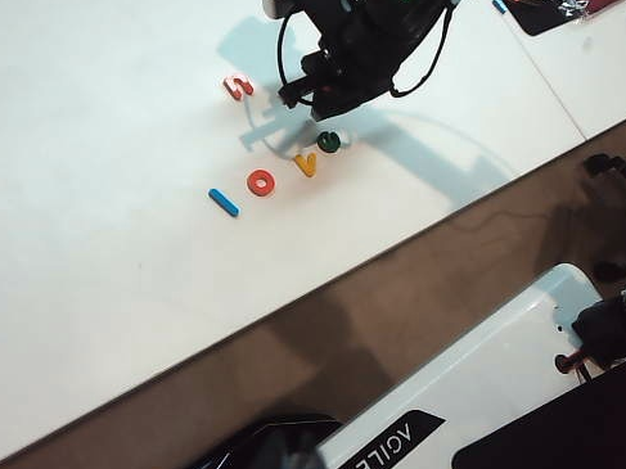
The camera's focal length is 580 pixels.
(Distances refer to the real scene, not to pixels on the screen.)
range the point at x=97, y=57 to the point at x=440, y=359	422 mm
closest to lens, the point at x=284, y=49 or the point at x=97, y=57	the point at x=97, y=57
the point at x=271, y=8 / the point at x=284, y=49 distance	113 mm
